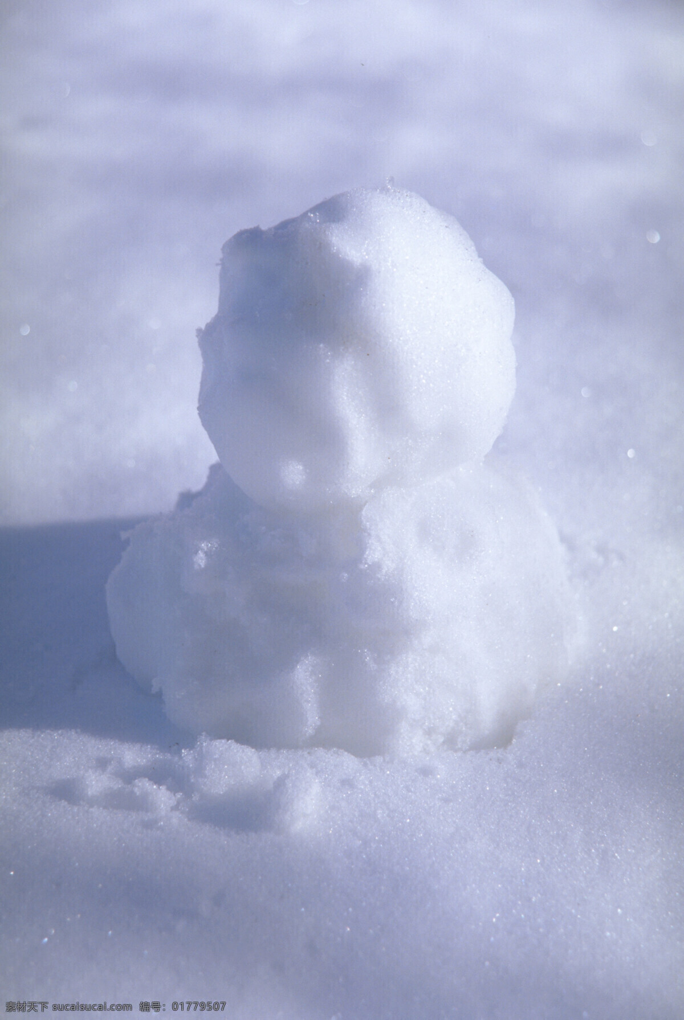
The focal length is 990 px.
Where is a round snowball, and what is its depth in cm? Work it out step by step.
Location: (348, 616)
Edges: (112, 620), (569, 612)
Size in the image = √((569 - 112)² + (620 - 612)²) = 457 px
Actual size ≈ 14.5 cm
Depth = focal length × actual size / size in the image = 990 × 14.5 / 457 = 31.4 cm
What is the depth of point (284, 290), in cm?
29.7
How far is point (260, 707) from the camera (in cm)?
30.7
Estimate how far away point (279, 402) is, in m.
0.298
